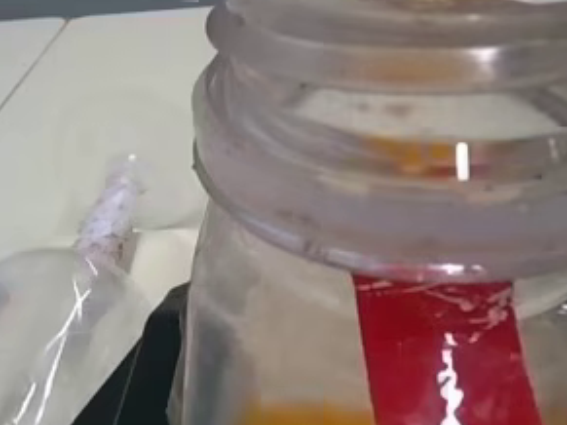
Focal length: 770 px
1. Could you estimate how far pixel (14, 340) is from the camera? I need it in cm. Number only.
21.6
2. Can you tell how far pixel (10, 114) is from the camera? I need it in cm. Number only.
47.2
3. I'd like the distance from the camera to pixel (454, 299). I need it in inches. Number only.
2.4
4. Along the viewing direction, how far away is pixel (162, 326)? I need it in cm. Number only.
7.7
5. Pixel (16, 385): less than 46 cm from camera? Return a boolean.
true
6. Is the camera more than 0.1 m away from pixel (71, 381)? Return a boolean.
true
